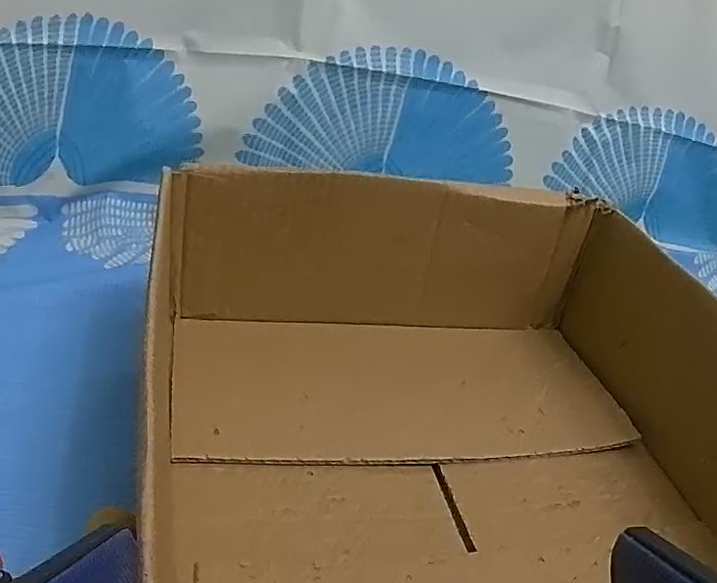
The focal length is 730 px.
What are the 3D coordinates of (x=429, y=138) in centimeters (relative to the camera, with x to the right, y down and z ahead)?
(6.6, -14.5, 68.0)

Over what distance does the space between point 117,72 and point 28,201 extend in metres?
0.139

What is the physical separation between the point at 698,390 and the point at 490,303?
0.158 meters

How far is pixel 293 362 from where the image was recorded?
1.426 ft

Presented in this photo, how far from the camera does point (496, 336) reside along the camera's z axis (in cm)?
48.9

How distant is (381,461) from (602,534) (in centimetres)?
12.0

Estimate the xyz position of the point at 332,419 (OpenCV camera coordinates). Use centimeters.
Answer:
(-1.4, 6.9, 39.3)

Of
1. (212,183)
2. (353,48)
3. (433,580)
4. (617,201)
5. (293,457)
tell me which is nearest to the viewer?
(433,580)

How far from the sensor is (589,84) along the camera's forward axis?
0.701 m

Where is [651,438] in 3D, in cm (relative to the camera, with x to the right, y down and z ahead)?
(17.4, 8.5, 40.2)

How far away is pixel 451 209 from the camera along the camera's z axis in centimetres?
44.5

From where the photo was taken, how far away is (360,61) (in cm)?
64.2

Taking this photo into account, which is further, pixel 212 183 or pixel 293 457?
pixel 212 183

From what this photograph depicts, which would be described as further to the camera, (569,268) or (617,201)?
(617,201)

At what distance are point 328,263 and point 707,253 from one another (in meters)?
0.513

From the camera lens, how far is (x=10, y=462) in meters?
0.356

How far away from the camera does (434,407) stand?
41.4 cm

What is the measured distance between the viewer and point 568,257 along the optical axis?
47.6 centimetres

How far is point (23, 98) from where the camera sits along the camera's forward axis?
577 millimetres

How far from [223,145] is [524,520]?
0.428 m

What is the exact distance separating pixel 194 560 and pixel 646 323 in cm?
28.9

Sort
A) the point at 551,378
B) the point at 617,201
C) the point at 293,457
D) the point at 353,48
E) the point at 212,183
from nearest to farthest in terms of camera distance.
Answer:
1. the point at 293,457
2. the point at 212,183
3. the point at 551,378
4. the point at 353,48
5. the point at 617,201

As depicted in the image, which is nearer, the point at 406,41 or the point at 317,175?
the point at 317,175
